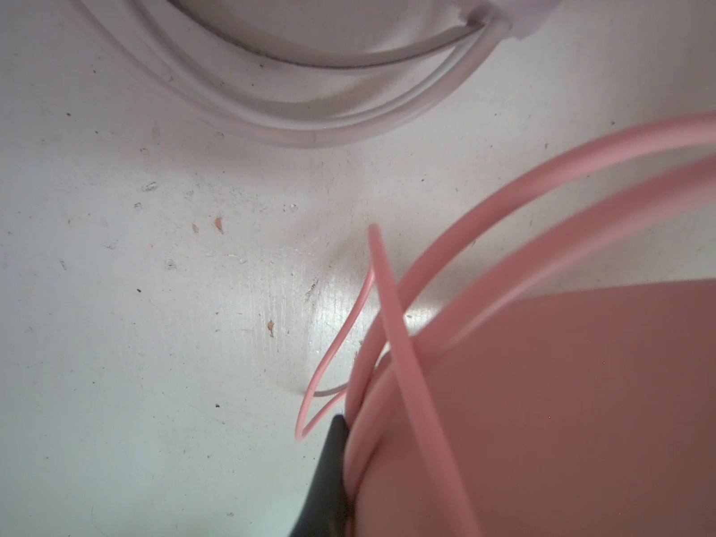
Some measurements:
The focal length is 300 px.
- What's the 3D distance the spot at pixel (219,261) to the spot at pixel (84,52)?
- 9.9 centimetres.
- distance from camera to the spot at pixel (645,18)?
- 14.2 centimetres.
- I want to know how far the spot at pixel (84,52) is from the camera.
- 12.4 centimetres.
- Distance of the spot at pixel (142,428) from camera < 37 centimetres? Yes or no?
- Yes.
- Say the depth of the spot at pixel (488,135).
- 15.4 centimetres.
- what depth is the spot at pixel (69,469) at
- 20.6 centimetres.
